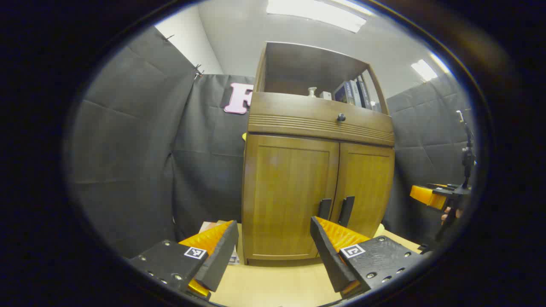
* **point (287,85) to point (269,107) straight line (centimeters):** 55.5
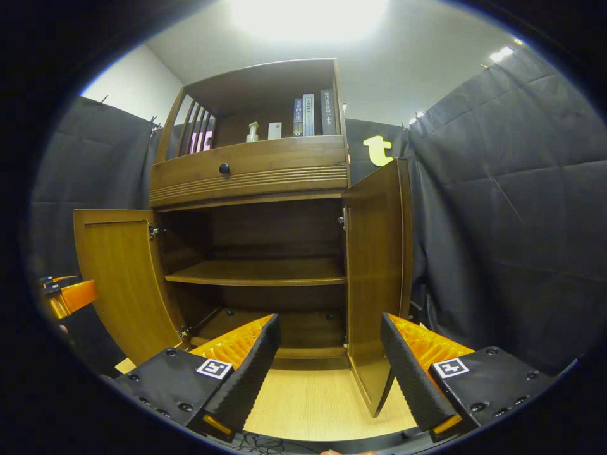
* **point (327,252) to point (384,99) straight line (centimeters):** 139.8
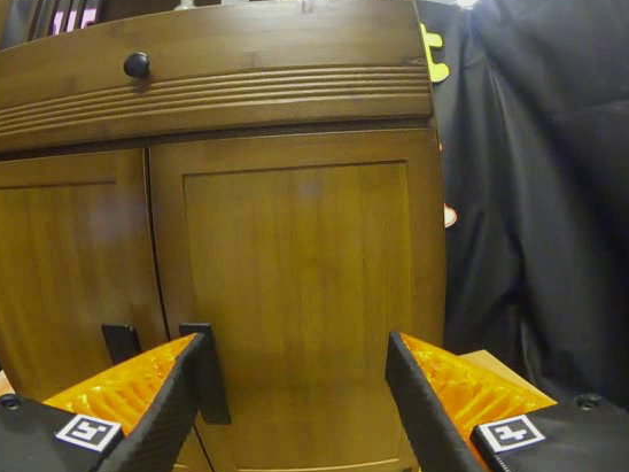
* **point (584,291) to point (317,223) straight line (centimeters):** 87.0
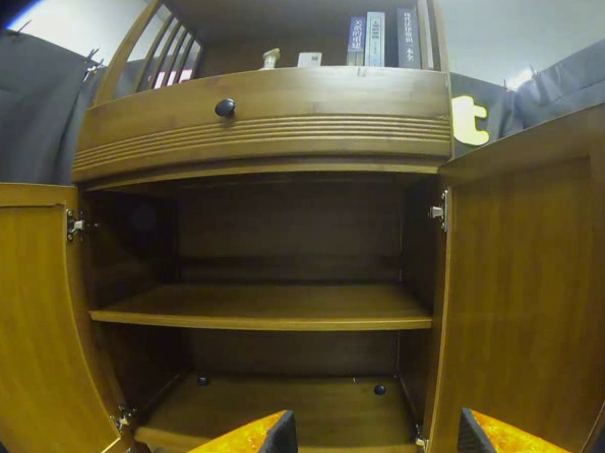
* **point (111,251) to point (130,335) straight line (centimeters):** 20.0
